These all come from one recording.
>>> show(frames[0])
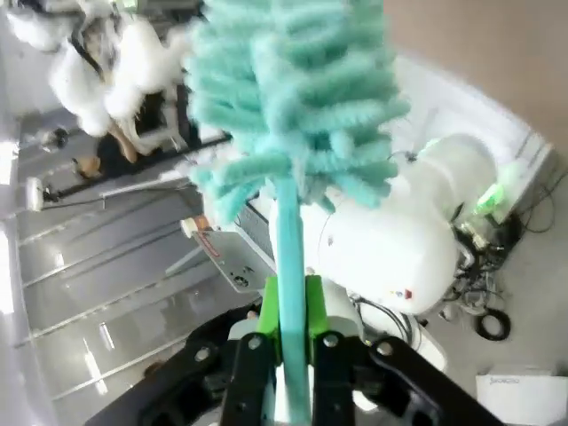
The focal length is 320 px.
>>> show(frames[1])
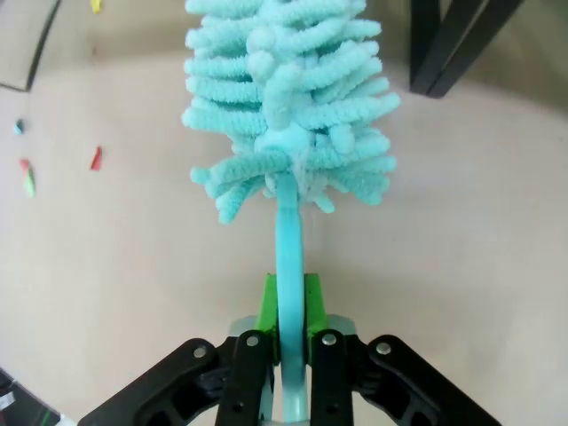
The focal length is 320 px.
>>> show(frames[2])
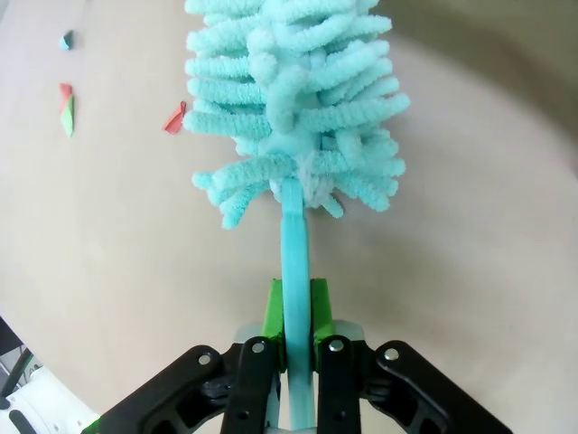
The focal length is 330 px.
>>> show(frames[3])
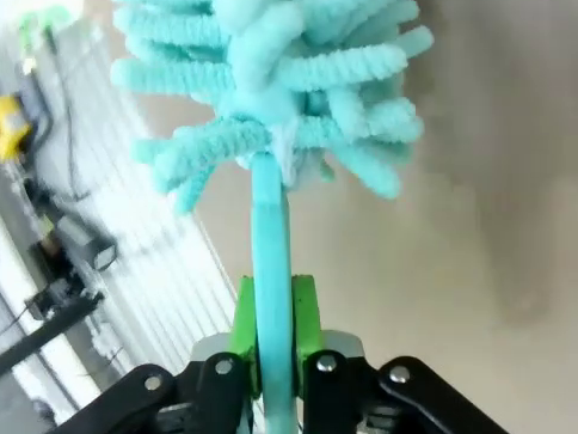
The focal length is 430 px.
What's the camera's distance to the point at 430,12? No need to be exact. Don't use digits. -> fifteen centimetres
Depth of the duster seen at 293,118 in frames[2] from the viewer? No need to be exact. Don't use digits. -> ten centimetres
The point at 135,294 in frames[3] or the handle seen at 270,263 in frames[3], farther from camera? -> the point at 135,294 in frames[3]
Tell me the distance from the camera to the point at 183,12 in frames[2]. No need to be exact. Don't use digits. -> eighteen centimetres
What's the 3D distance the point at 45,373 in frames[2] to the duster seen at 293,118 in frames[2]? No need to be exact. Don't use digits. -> fifty-eight centimetres
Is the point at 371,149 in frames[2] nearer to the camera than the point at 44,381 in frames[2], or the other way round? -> the point at 371,149 in frames[2]
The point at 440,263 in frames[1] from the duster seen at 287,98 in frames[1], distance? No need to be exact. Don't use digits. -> sixteen centimetres
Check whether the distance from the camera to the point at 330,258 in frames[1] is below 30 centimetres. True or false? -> true
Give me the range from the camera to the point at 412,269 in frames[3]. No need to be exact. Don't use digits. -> twenty-one centimetres
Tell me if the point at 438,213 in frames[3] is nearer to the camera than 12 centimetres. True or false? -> false
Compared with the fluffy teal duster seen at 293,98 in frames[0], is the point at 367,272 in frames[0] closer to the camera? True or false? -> false
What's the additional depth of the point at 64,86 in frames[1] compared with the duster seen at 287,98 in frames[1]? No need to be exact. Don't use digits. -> sixteen centimetres
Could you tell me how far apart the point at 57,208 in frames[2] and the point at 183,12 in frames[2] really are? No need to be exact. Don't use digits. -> nineteen centimetres
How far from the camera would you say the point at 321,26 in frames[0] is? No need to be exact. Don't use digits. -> nine centimetres
